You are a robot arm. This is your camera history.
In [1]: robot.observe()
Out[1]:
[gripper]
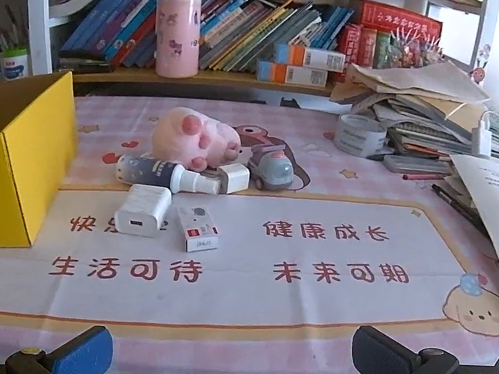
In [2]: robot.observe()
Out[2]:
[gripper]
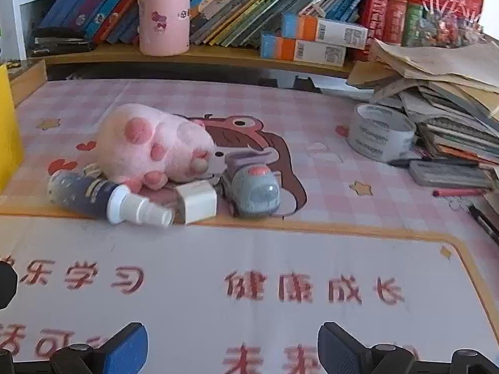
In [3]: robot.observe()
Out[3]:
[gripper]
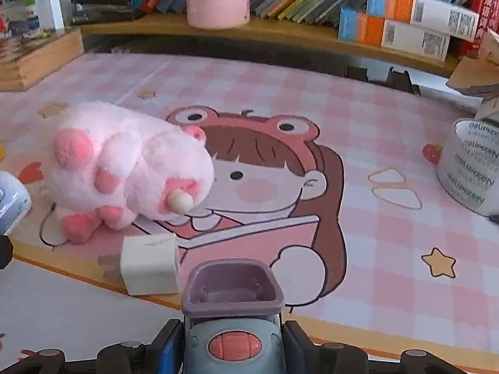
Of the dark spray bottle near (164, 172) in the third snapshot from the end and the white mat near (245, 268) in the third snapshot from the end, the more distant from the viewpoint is the dark spray bottle.
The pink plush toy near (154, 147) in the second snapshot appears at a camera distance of 30.0 centimeters.
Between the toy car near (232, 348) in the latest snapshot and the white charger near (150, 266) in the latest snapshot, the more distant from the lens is the white charger.
